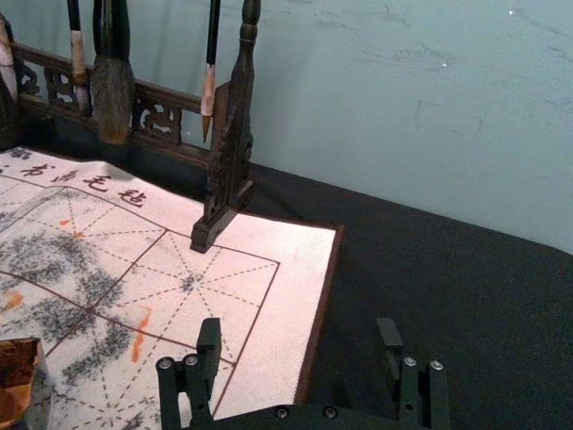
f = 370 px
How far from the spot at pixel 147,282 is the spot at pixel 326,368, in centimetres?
about 13.7 centimetres
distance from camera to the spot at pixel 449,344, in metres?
about 0.265 metres
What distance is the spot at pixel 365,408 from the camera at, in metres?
about 0.215 metres
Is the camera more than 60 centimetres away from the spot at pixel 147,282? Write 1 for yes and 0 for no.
0
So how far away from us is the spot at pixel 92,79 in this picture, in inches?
about 11.1 inches
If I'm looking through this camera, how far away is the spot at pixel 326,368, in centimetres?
about 23.2 centimetres
